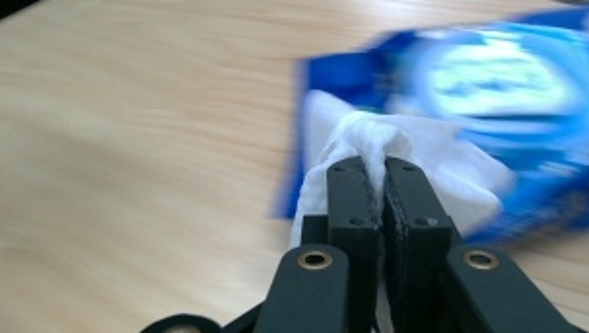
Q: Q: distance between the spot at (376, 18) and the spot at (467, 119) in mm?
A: 200 mm
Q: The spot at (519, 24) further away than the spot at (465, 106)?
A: yes
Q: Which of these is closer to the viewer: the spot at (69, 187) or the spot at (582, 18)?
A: the spot at (582, 18)
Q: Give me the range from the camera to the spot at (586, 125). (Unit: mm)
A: 183 mm
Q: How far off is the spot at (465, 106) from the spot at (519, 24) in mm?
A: 76 mm
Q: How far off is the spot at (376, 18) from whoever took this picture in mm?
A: 357 mm
